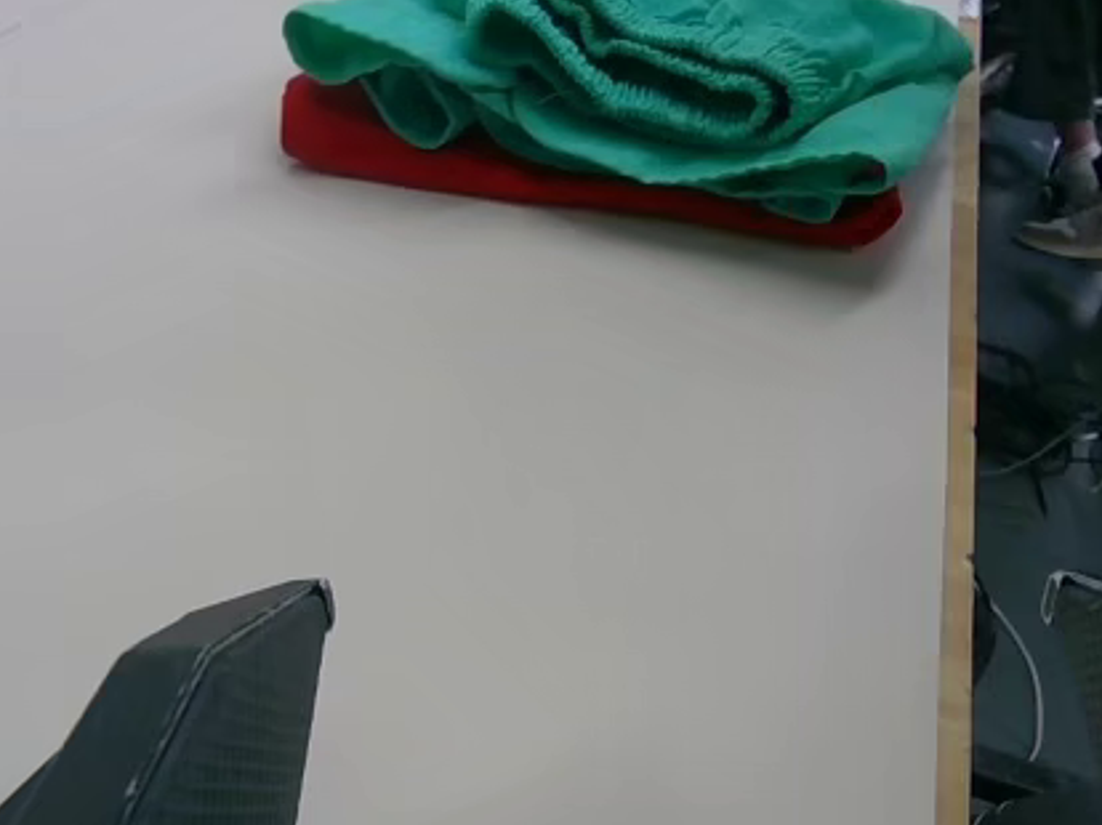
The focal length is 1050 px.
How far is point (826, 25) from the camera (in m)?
0.378
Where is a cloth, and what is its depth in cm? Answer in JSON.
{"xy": [336, 134], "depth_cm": 35.5}
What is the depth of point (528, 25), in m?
0.333
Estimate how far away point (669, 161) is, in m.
0.343
